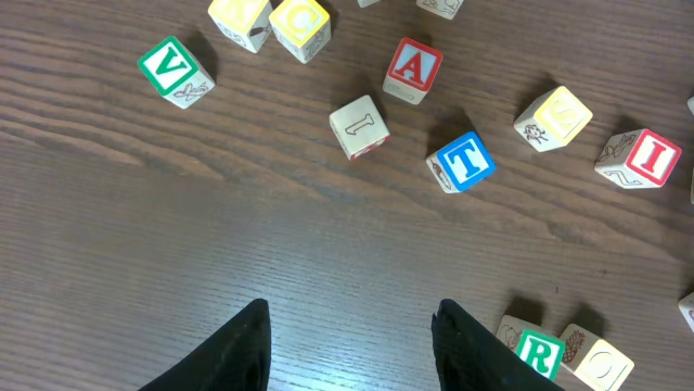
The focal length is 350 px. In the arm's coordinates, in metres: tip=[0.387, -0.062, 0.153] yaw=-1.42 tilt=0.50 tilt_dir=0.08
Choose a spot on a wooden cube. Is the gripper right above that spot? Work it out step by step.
Wooden cube: pixel (358, 124)
Spot straight below the gripper: (339, 252)
Error right in the image ≈ 0.011 m
Error up in the image ≈ 0.085 m
Image right, in the arm's axes = (cos(yaw), sin(yaw)) = (cos(-1.42), sin(-1.42)) = (0.150, -0.989)
Image up, in the arm's axes = (-sin(yaw), cos(yaw)) = (0.989, 0.150)
Move = error right × image right + error up × image up = 0.011 × (0.150, -0.989) + 0.085 × (0.989, 0.150) = (0.086, 0.002) m
Target = tip + move = (0.387, -0.062) + (0.086, 0.002) = (0.473, -0.060) m
Distance to move = √(0.086² + 0.002²) = 0.086 m
Lined up (within 0.02 m)? 0.086 ≥ 0.02, so no
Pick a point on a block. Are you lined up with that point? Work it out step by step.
Block: pixel (175, 72)
Spot straight below the gripper: (339, 252)
Error right in the image ≈ -0.108 m
Error up in the image ≈ 0.117 m
Image right, in the arm's axes = (cos(yaw), sin(yaw)) = (cos(-1.42), sin(-1.42)) = (0.150, -0.989)
Image up, in the arm's axes = (-sin(yaw), cos(yaw)) = (0.989, 0.150)
Move = error right × image right + error up × image up = -0.108 × (0.150, -0.989) + 0.117 × (0.989, 0.150) = (0.100, 0.124) m
Target = tip + move = (0.387, -0.062) + (0.100, 0.124) = (0.487, 0.062) m
Distance to move = √(0.100² + 0.124²) = 0.159 m
Lined up (within 0.02 m)? 0.159 ≥ 0.02, so no
